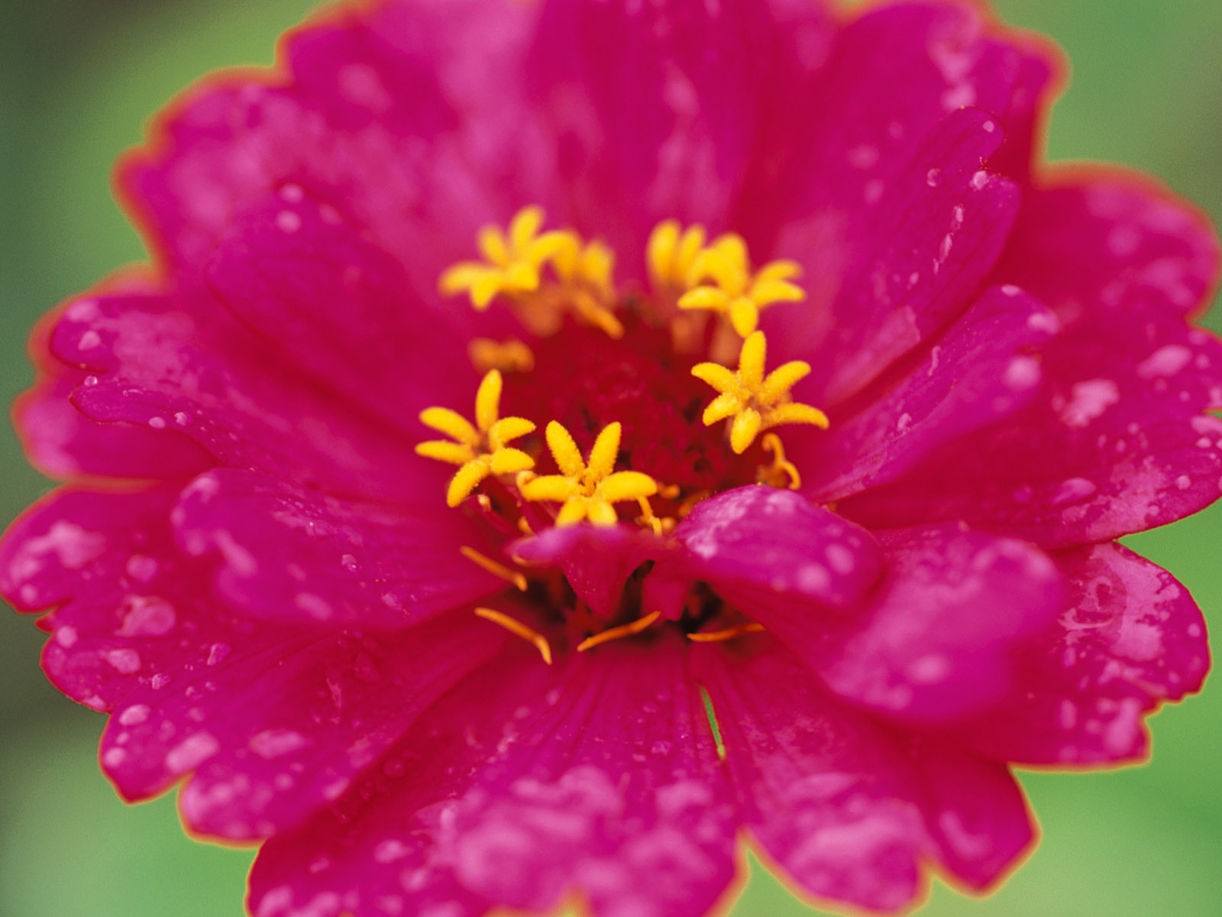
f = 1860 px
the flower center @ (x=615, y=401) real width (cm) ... 2.4
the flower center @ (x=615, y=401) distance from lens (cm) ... 9.6
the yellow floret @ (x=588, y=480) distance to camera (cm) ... 9.0
